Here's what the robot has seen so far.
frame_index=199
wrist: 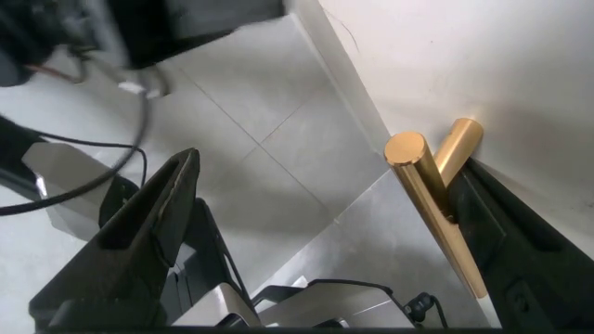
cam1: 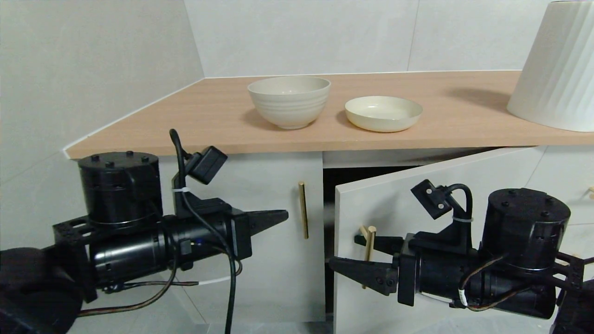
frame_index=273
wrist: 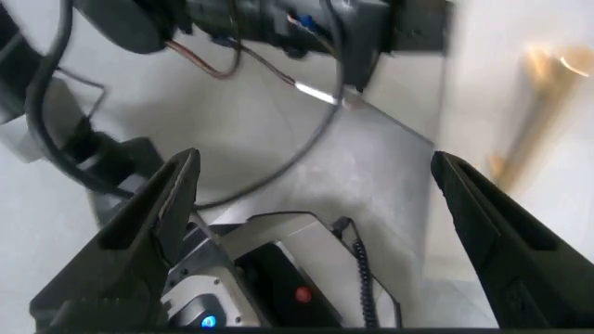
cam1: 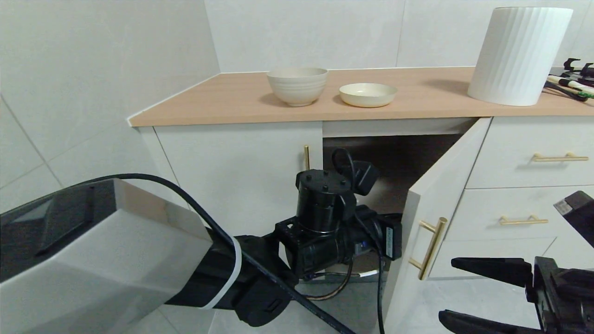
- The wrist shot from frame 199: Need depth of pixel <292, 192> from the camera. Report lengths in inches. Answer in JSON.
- {"answer_in": 30.4}
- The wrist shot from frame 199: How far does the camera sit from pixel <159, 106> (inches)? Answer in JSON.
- {"answer_in": 20.4}
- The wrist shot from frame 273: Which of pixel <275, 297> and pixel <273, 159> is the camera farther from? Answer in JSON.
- {"answer": "pixel <273, 159>"}
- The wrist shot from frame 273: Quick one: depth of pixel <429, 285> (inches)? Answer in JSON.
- {"answer_in": 28.7}
